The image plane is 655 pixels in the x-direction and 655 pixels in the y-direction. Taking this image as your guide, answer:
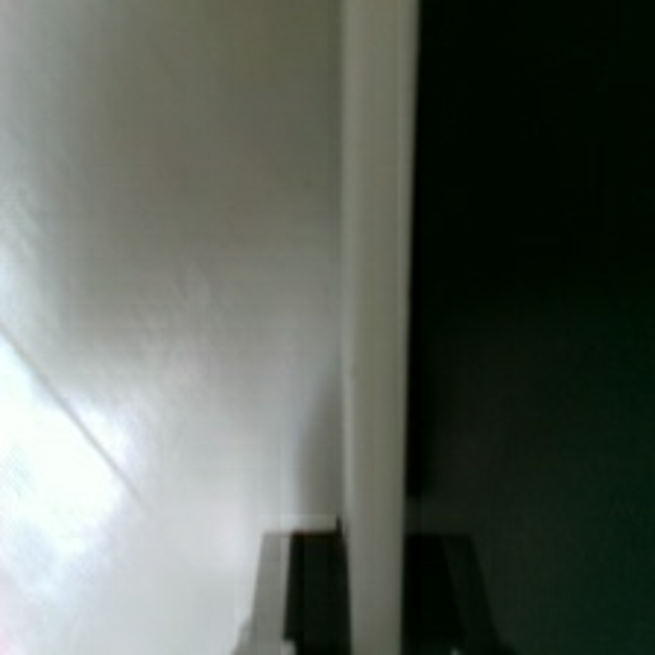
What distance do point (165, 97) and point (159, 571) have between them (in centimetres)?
4.7

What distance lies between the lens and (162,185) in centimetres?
8.1

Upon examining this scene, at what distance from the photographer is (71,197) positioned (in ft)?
0.267

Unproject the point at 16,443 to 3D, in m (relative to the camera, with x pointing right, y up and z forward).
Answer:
(-0.063, -0.013, 0.091)

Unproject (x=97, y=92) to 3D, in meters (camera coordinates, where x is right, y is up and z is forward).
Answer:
(-0.039, 0.022, 0.078)

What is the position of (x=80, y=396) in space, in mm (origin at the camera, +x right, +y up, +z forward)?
(-49, -8, 90)

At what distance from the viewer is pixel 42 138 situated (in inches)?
3.12

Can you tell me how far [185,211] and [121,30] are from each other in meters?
0.019

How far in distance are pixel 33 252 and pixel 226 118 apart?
38mm

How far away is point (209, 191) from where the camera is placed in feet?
0.268

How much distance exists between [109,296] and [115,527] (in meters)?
0.025

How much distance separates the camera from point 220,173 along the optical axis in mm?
81

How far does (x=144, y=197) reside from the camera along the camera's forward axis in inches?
3.21

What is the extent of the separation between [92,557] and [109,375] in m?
0.020

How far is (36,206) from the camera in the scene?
0.082m

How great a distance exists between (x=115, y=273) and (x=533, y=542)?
81mm

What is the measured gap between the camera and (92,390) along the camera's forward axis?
90 millimetres

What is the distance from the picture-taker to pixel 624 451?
0.095 m
